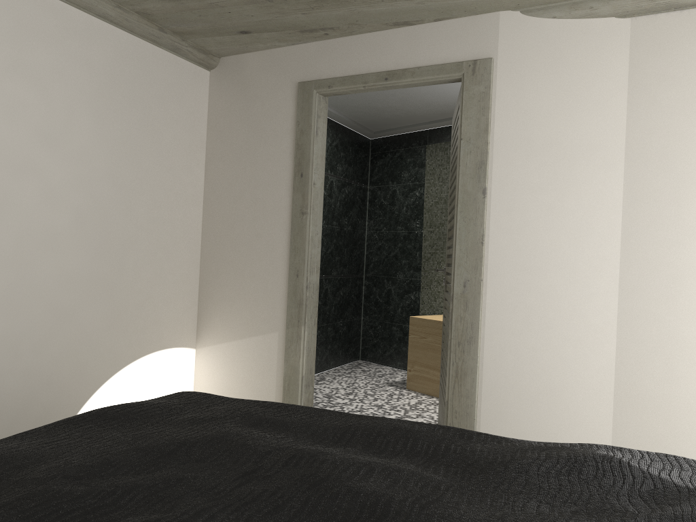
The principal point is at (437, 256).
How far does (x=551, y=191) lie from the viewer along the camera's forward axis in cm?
340

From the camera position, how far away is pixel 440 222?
6598 mm

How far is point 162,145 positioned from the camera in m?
4.22

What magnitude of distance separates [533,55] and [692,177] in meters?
1.14

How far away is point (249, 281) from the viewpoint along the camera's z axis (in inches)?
173

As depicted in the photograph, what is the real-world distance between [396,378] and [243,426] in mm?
4771

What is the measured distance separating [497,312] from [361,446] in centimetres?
193

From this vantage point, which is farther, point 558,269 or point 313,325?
point 313,325

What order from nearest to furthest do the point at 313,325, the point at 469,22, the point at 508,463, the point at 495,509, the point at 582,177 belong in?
the point at 495,509
the point at 508,463
the point at 582,177
the point at 469,22
the point at 313,325

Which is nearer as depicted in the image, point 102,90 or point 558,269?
point 558,269

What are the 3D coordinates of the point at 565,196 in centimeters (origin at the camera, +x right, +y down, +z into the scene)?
(73, -34, 337)

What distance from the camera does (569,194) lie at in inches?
132

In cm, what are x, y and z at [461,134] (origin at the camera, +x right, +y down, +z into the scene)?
(15, -74, 359)

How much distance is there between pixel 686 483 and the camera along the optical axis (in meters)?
1.46

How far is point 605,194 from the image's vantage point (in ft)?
10.8

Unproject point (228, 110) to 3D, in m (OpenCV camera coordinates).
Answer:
(-1.60, -1.12, 4.55)

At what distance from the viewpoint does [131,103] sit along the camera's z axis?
395 cm

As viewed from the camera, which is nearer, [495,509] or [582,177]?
[495,509]

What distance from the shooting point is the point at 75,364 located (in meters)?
3.63

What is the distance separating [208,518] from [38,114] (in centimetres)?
315

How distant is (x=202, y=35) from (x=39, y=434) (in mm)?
3315

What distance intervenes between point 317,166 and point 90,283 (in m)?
1.61

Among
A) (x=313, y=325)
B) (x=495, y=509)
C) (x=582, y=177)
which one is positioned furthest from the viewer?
(x=313, y=325)
